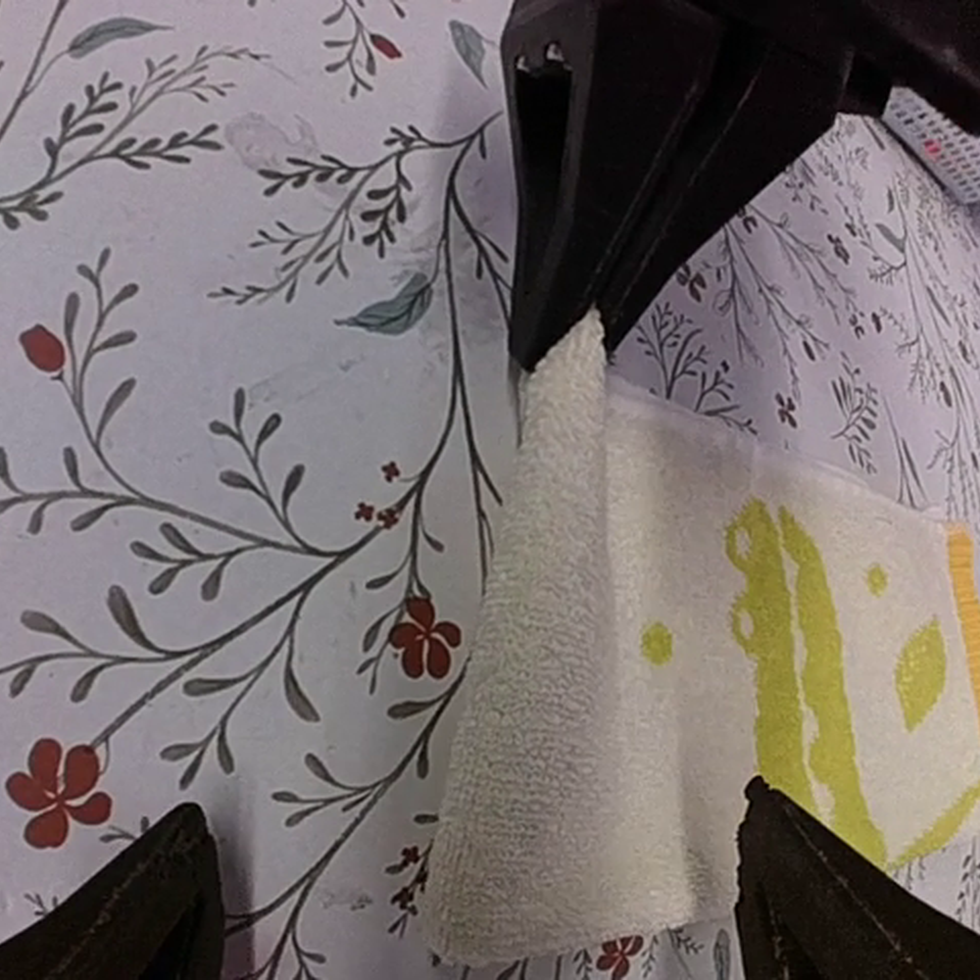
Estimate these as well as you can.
Give me the fingertip distance to the towel at (x=709, y=613). A rough figure will do. Answer in a sentence.

The Euclidean distance from the gripper fingertips to the towel at (x=709, y=613) is 91 millimeters.

